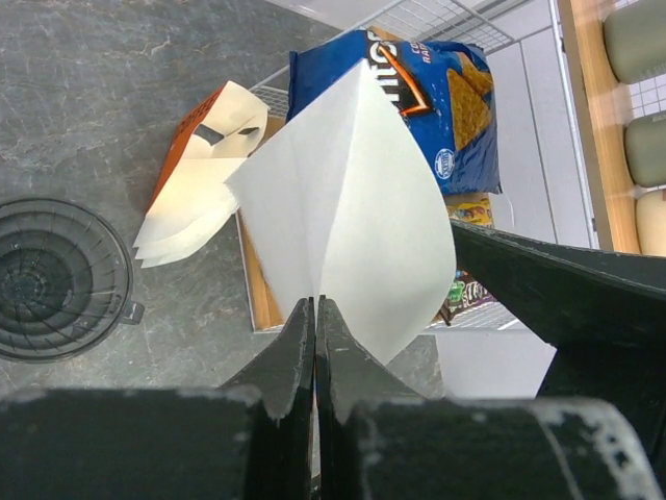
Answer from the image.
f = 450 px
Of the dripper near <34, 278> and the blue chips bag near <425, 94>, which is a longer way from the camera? The blue chips bag
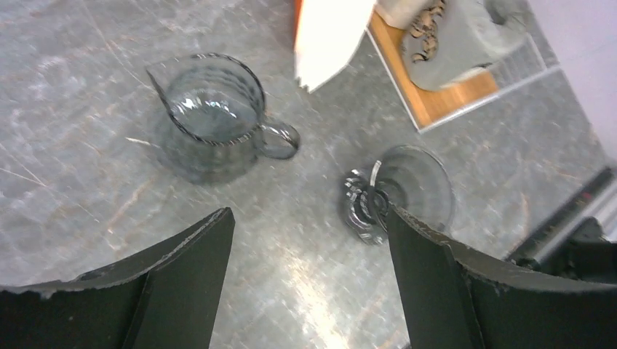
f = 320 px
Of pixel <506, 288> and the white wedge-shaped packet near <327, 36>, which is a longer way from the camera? The white wedge-shaped packet near <327, 36>
